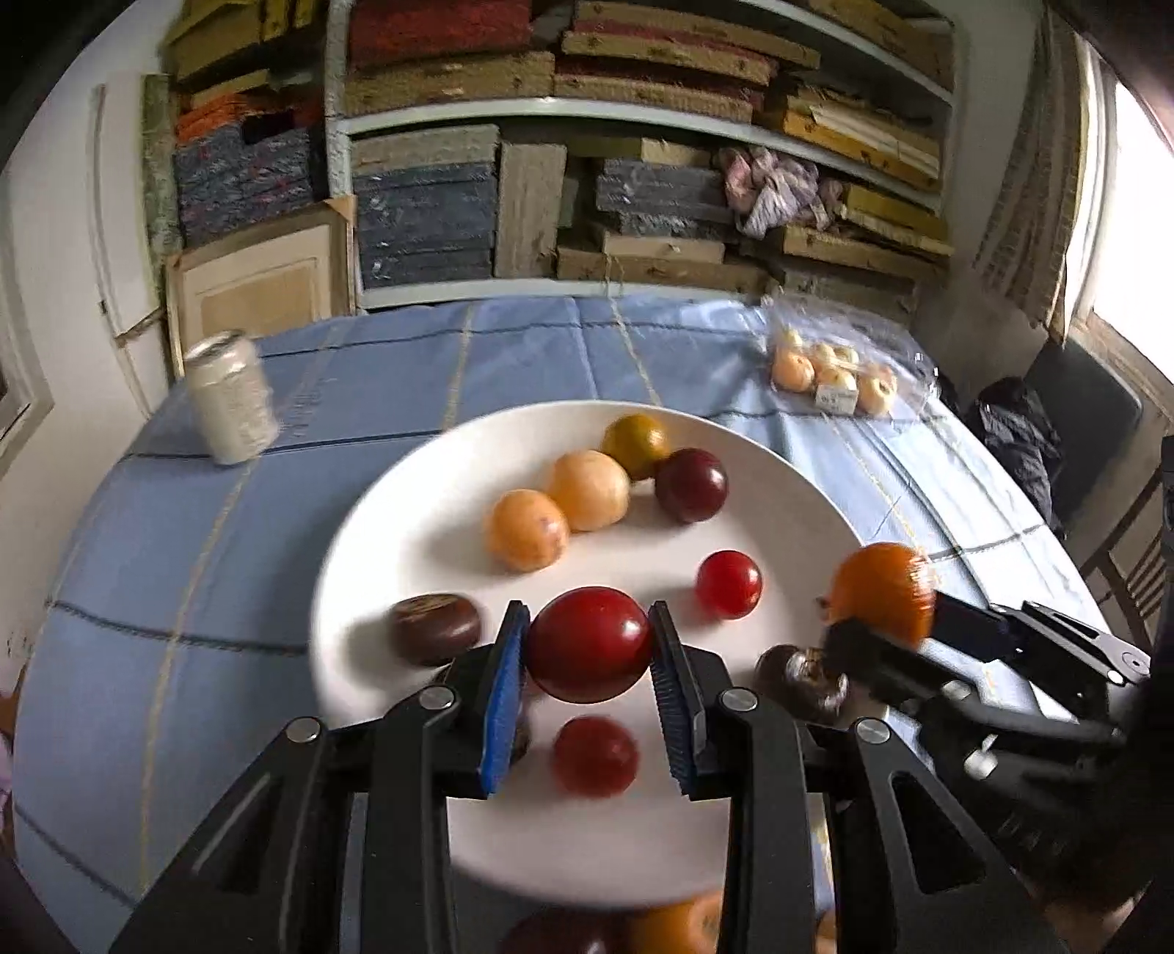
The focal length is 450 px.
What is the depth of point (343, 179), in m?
0.823
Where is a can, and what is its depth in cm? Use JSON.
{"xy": [230, 392], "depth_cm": 22.8}
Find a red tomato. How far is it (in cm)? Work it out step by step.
Location: (588, 647)
Edges: (544, 690), (633, 601)
Span in the image = √((633 − 544)² + (690 − 601)²) = 126 px
Actual span ≈ 3.1 cm
Depth = focal length × actual span / span in the image = 450 × 3.1 / 126 = 11.1 cm
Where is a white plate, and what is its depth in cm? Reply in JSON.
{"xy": [646, 846], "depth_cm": 11.8}
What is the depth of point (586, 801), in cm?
13.7
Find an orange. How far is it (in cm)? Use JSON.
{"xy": [882, 584], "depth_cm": 11.8}
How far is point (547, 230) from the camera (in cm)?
106.7
